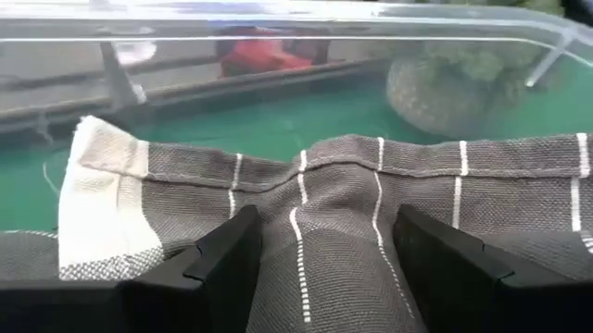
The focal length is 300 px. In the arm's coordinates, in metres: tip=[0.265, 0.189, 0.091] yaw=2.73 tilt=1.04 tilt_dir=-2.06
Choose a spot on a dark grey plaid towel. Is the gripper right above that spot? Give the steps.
Dark grey plaid towel: pixel (372, 222)
Going straight down, the gripper lands at: (327, 221)
Error right in the image ≈ 0.017 m
Error up in the image ≈ 0.000 m
Image right, in the arm's axes = (cos(yaw), sin(yaw)) = (cos(2.73), sin(2.73)) = (-0.916, 0.400)
Image up, in the arm's axes = (-sin(yaw), cos(yaw)) = (-0.400, -0.916)
Move = error right × image right + error up × image up = 0.017 × (-0.916, 0.400) + 0.000 × (-0.400, -0.916) = (-0.016, 0.007) m
New position = tip + move = (0.265, 0.189) + (-0.016, 0.007) = (0.249, 0.196) m
Length of the move = √((-0.016)² + 0.007²) = 0.017 m
Lined up (within 0.02 m)? 0.017 < 0.02, so yes
